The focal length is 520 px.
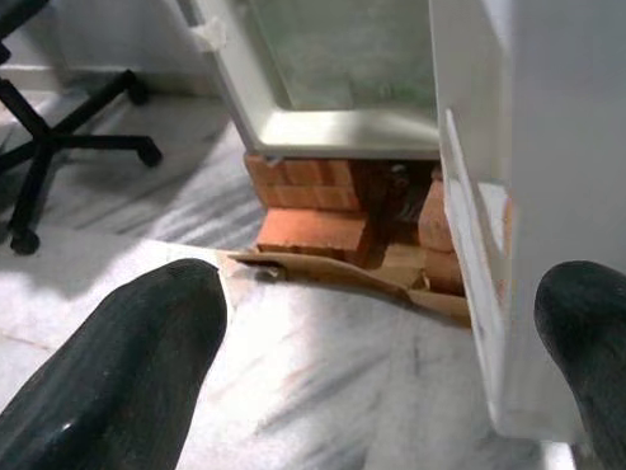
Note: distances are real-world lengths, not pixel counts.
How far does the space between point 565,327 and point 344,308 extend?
0.851m

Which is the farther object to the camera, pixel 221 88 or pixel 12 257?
pixel 12 257

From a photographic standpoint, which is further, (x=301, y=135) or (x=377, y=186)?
(x=377, y=186)

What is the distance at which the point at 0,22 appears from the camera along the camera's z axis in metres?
0.987

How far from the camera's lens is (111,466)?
0.062 m

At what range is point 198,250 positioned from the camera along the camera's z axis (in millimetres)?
1114

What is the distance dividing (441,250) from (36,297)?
889 millimetres

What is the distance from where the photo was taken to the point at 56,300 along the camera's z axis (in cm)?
113.4

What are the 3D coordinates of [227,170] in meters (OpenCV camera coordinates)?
(-0.201, -0.152, 1.251)

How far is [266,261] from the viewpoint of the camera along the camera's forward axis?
3.251 feet

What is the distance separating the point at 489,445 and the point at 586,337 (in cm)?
73.2

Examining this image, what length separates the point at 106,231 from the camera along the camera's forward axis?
1.233 meters

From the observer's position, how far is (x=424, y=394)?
791mm

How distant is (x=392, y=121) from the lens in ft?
2.757

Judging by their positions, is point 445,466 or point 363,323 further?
point 363,323

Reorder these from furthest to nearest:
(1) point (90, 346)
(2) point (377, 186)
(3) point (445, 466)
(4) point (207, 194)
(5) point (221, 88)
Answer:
(4) point (207, 194) → (2) point (377, 186) → (5) point (221, 88) → (3) point (445, 466) → (1) point (90, 346)

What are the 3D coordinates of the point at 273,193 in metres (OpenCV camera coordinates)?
(-0.075, -0.079, 1.007)

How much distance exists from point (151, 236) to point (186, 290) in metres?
1.149

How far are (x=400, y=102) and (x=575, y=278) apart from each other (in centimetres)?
80.0

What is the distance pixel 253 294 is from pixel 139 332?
94.2 centimetres

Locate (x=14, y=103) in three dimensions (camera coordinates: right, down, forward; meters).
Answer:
(-0.703, -0.309, 1.276)

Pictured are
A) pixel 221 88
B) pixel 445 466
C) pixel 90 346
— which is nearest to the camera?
pixel 90 346

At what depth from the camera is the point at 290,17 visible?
0.777 meters
